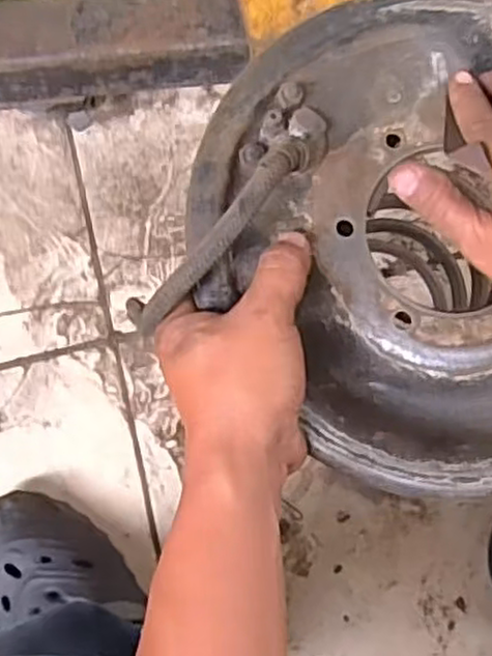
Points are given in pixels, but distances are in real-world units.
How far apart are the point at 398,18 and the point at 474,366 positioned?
194 mm

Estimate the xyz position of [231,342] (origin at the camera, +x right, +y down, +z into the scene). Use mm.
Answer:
(-6, 6, 334)

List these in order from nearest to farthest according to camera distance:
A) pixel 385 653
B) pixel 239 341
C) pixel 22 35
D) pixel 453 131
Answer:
pixel 239 341
pixel 453 131
pixel 22 35
pixel 385 653

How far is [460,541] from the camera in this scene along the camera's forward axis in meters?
0.655

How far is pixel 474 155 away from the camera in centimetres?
35.9

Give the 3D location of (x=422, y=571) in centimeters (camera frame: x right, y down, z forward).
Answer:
(15.4, 21.2, 65.3)

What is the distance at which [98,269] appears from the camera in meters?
0.703

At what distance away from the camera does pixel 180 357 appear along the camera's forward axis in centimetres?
34.8

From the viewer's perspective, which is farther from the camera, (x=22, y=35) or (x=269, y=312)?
(x=22, y=35)

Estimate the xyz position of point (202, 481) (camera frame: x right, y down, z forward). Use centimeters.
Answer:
(-1.8, 6.3, 31.3)

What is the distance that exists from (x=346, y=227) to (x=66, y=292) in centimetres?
38.2

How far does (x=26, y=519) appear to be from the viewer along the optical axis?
613 mm

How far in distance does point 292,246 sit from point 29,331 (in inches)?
15.90

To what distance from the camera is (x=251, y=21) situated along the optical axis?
56.2cm

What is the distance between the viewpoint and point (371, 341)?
0.383 meters

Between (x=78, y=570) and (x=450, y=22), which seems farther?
(x=78, y=570)

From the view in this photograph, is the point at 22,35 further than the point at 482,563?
No

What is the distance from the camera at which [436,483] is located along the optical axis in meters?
0.361

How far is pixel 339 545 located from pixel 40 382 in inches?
12.06

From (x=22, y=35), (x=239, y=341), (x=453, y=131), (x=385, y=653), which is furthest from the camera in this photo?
(x=385, y=653)

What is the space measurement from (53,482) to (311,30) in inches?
18.07

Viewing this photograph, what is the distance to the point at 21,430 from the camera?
2.242 feet

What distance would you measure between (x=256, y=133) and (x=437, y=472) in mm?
197
